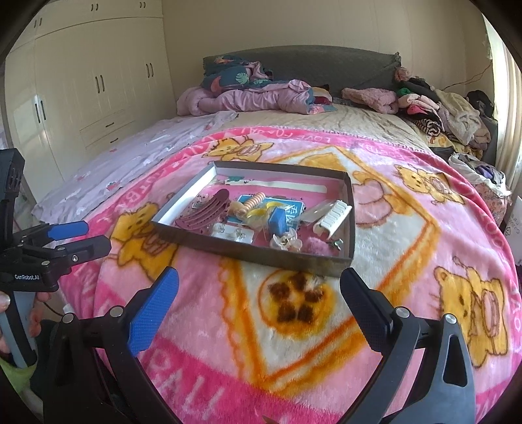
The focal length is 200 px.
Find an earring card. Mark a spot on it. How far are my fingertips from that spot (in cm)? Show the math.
Where the fingertips would meet: at (260, 269), depth: about 12.9 cm
Earring card: at (233, 233), depth: about 28.7 cm
Ahead = object depth - fingertip depth = 28.7 - 12.9 = 15.8 cm
Right of the fingertips: about -3.8 cm
Down from the fingertips: about -0.9 cm
Straight-line distance = sqrt(ahead^2 + right^2 + down^2) = sqrt(15.8^2 + (-3.8)^2 + (-0.9)^2) = 16.3 cm
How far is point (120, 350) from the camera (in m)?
0.045
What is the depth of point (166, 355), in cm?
16.9
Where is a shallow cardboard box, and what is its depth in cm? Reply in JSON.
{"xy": [261, 258], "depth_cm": 25.2}
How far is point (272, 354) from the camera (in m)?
0.172
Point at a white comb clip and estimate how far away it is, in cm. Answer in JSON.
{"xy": [334, 216], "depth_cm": 26.7}
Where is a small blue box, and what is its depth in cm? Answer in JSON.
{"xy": [280, 220], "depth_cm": 27.0}
